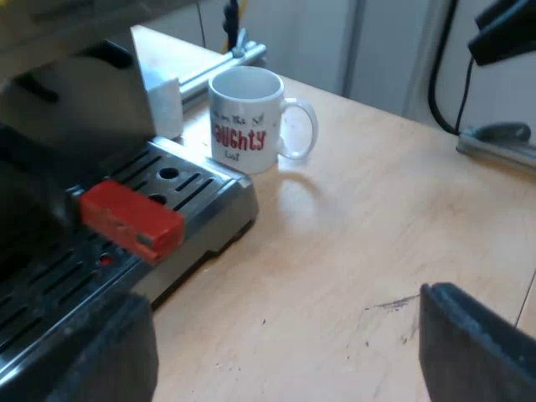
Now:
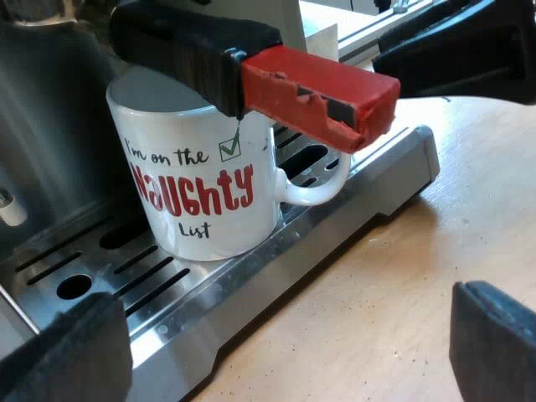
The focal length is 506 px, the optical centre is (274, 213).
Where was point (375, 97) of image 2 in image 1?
[166, 231]
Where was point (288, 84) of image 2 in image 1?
[112, 218]
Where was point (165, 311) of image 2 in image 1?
[24, 353]
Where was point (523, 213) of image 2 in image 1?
[318, 244]
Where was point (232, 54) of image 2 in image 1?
[73, 193]
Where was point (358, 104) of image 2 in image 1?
[156, 236]
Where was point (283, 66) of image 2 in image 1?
[109, 202]
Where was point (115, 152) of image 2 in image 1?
out of view
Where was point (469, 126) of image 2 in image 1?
[286, 167]
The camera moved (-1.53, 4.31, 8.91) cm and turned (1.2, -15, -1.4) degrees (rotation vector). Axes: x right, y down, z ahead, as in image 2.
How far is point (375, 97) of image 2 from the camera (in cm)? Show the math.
Same point in image 1: (166, 231)
Lens distortion: small
Without the rotation = (166, 231) rotated by (-1.2, 15, 1.4) degrees = (300, 240)
Parallax in y = 240 - 97 = 143 px
Pixels from centre = 240 - 213 = 27 px
Depth = (focal length * move down - pixels from centre * move ahead) / parallax = (506 * 4.31 - 27 * 8.91) / 143 = (2180.86 - 240.57) / 143 = 1940.29 / 143 = 13.6 cm
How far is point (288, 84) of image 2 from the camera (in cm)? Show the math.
Same point in image 1: (112, 218)
Lens distortion: small
Without the rotation = (112, 218) rotated by (-1.2, 15, 1.4) degrees = (249, 226)
Parallax in y = 226 - 84 = 142 px
Pixels from centre = 226 - 213 = 13 px
Depth = (focal length * move down - pixels from centre * move ahead) / parallax = (506 * 4.31 - 13 * 8.91) / 142 = (2180.86 - 115.83) / 142 = 2065.03 / 142 = 14.5 cm
